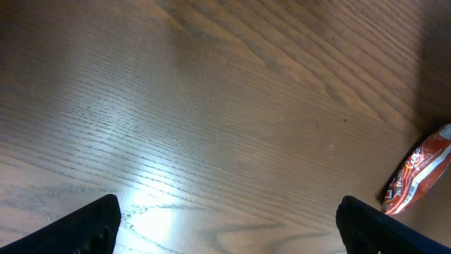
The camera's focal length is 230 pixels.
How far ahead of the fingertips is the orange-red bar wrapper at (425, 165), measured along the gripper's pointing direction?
7.5 inches more.
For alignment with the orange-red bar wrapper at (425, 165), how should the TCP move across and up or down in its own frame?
You'd move 10.9 inches to the right and 4.5 inches down.
